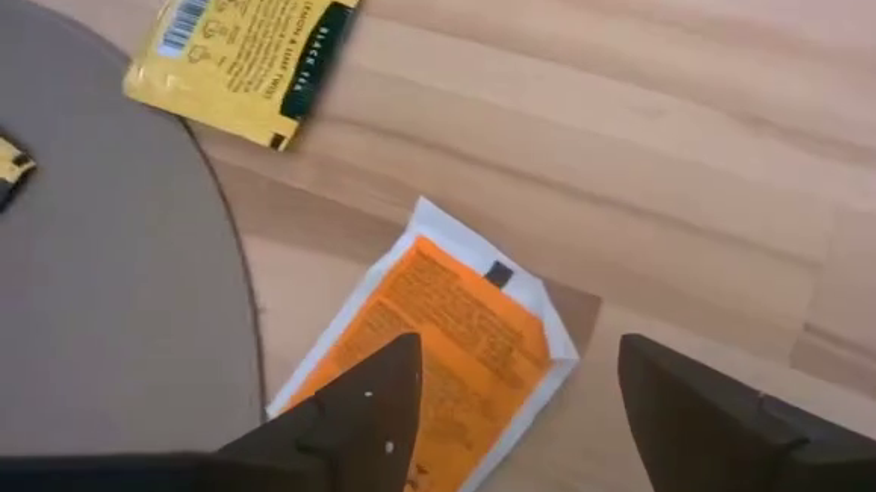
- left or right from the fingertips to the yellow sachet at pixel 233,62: left
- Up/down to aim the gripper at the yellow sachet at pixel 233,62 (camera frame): up
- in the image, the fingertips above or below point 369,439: above
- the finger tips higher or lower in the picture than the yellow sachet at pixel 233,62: lower
